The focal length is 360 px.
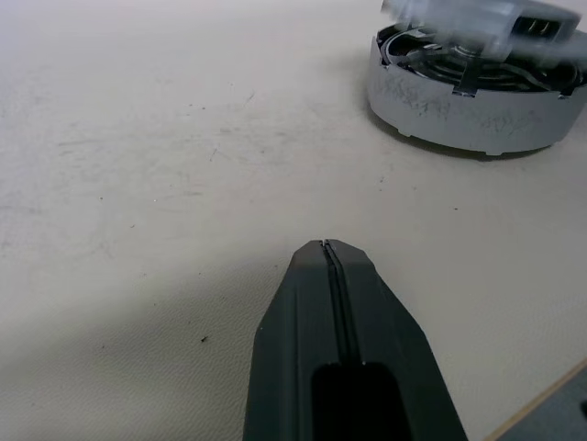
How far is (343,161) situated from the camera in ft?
0.482

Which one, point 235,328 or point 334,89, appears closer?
point 235,328

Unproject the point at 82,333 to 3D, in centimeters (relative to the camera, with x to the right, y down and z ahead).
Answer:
(-5.4, 3.0, 9.3)

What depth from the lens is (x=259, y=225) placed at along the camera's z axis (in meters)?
0.121

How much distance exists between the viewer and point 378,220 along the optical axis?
0.122 meters

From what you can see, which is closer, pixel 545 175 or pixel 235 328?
pixel 235 328

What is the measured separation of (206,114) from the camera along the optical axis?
0.177m

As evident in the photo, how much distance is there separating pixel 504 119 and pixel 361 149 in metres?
0.055

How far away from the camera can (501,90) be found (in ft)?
0.434

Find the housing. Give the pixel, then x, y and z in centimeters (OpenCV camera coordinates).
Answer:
[473,102], at (6.8, -4.4, 13.4)

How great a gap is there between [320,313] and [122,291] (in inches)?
2.52

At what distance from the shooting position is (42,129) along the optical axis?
0.558 ft

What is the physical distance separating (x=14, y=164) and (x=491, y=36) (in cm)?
19.5

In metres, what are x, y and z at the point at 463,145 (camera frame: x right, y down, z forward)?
(0.070, -0.030, 0.146)

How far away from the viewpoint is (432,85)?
0.138m

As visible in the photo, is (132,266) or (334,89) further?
(334,89)

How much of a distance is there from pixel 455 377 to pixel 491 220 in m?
0.059

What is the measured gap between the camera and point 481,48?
0.141m
